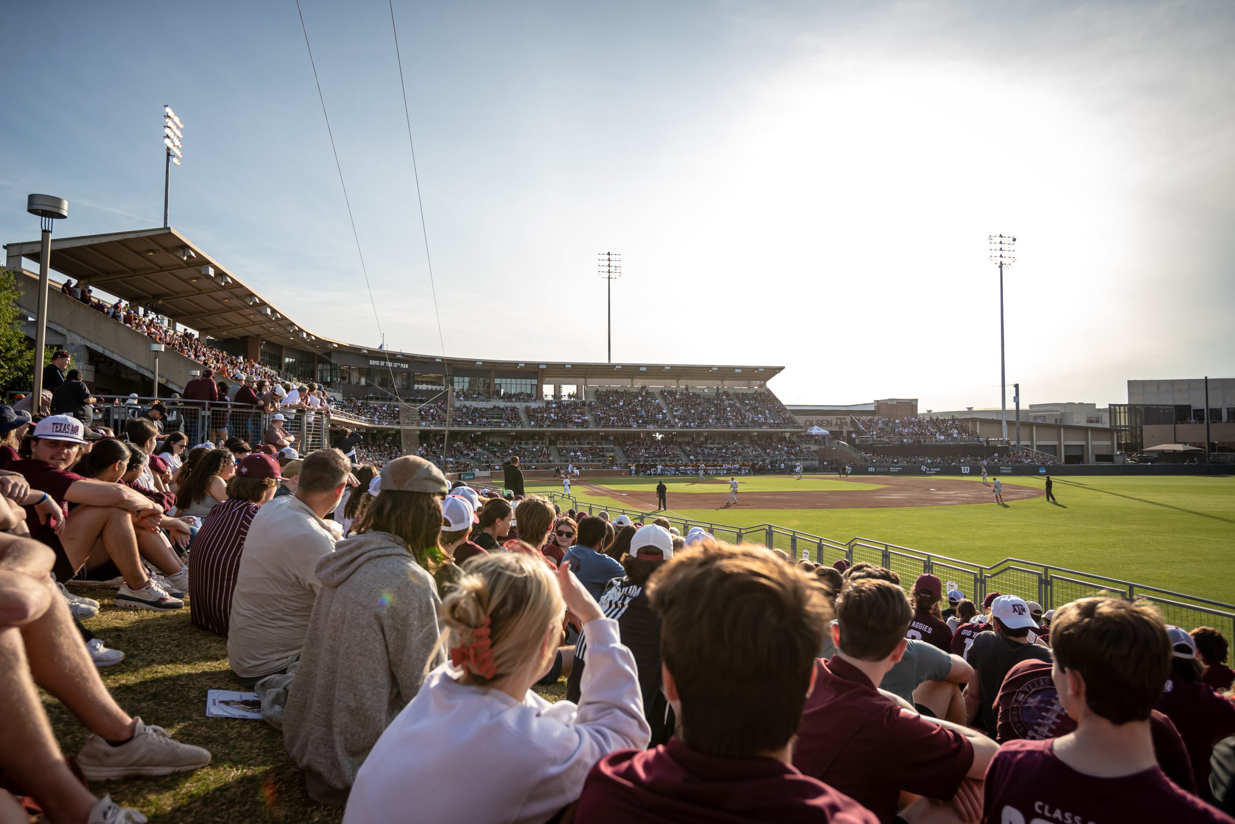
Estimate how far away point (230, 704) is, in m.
3.91
